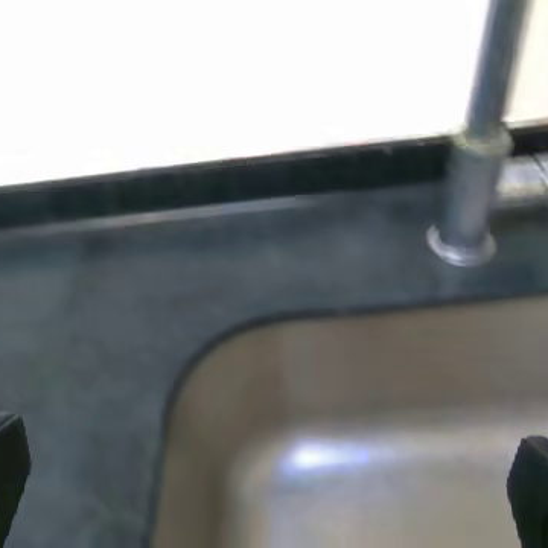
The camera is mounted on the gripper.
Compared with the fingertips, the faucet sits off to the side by 144 mm right.
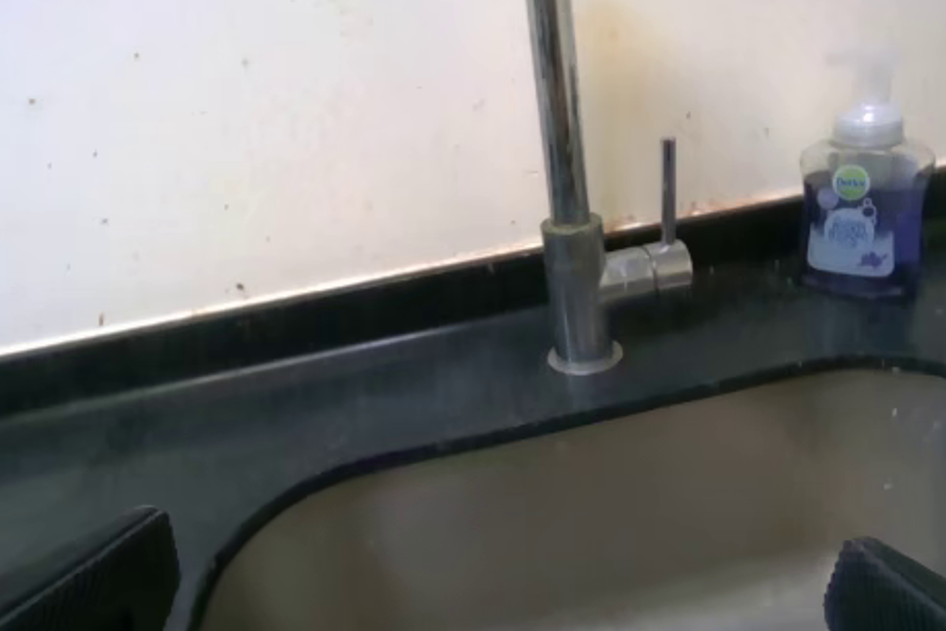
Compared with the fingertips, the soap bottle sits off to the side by 229 mm right.
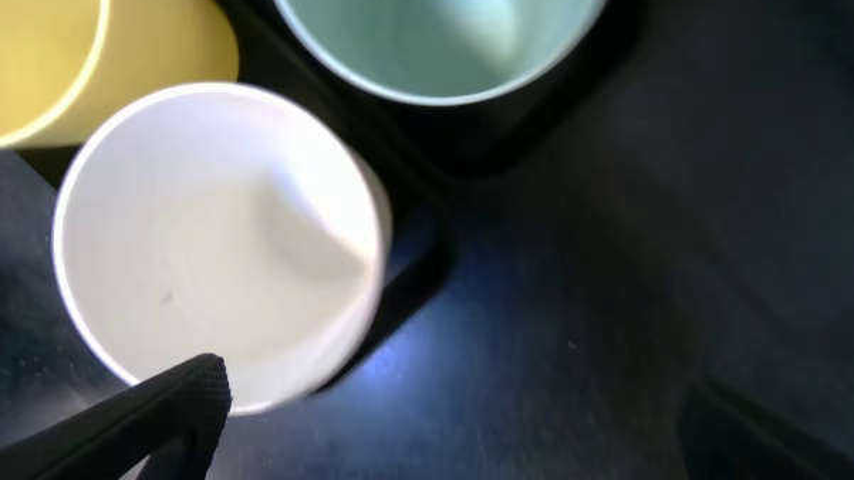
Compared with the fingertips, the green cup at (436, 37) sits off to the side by 9 mm left.
